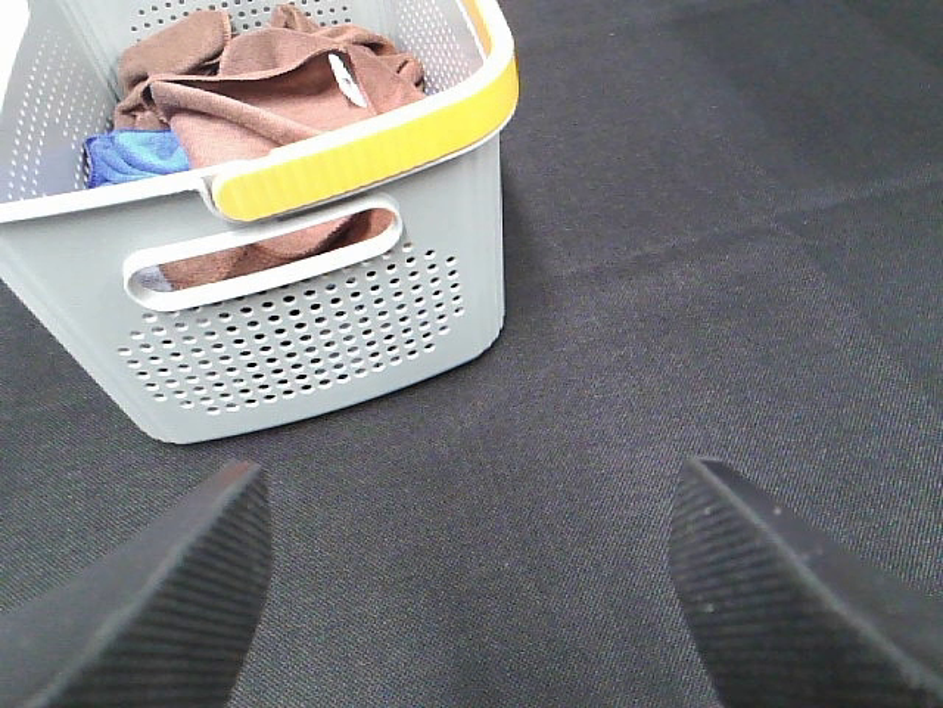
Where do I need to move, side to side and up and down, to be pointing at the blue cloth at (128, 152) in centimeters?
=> Left 21.8 centimetres and up 0.5 centimetres.
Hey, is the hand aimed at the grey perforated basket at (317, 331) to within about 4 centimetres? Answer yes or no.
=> No.
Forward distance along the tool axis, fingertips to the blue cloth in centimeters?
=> 39.2 centimetres.
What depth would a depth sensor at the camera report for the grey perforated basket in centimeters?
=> 37.2 centimetres.
